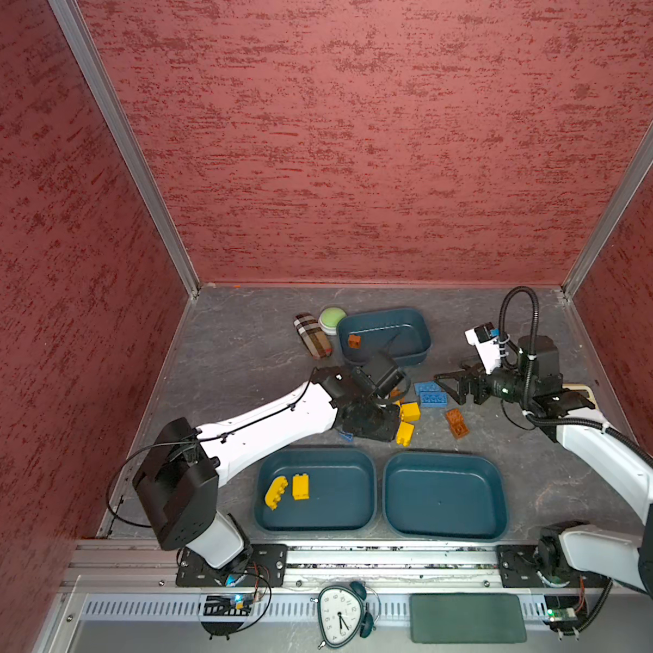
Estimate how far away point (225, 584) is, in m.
0.661
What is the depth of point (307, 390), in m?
0.555
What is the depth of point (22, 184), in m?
0.647
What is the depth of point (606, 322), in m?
1.118
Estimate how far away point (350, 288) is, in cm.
126.4
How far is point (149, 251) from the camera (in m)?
1.043
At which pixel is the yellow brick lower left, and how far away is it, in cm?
(301, 482), 83.2 cm
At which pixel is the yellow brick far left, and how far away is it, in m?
(273, 492), 0.812 m
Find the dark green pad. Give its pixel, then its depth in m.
(435, 618), 0.680 m
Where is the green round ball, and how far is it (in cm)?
(328, 320), 112.2 cm
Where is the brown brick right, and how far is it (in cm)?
(457, 421), 94.2 cm
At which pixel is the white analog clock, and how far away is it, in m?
(340, 613), 0.669 m
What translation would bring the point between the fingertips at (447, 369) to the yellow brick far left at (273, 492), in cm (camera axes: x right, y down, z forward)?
-36.2, 25.0, -2.5
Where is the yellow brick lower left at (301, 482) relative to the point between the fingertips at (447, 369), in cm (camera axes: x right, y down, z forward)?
-30.8, 23.8, -0.5
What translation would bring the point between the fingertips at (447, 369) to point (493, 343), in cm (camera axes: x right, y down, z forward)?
6.8, -6.0, -9.2
